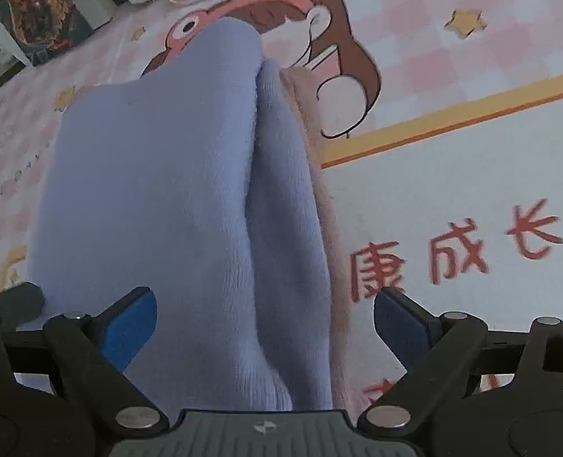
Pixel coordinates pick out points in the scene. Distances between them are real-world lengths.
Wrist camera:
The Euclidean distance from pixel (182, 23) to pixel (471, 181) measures 12.2 inches.
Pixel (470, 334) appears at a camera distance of 3.3 inches.
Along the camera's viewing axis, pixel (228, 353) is 5.6 inches out.
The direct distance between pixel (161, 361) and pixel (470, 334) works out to 4.7 inches.
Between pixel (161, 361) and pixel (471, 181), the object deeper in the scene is pixel (471, 181).
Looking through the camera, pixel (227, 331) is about 5.7 inches away.
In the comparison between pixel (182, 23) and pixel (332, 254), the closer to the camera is pixel (332, 254).
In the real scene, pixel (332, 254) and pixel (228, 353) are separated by 3.2 inches, point to point.
